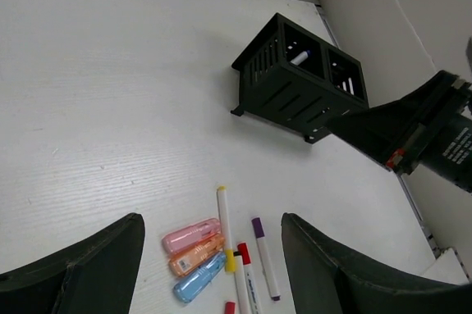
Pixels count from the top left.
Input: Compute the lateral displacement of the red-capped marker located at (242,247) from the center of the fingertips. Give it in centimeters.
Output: Right by 3.3 cm
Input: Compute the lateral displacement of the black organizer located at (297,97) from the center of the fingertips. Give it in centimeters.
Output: Right by 12.0 cm
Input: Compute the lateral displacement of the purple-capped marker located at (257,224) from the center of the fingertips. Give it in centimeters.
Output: Right by 5.6 cm
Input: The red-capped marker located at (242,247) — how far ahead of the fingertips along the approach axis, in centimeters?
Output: 13.6 cm
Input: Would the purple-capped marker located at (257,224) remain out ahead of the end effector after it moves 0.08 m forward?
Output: Yes
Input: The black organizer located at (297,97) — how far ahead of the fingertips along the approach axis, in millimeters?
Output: 331 mm
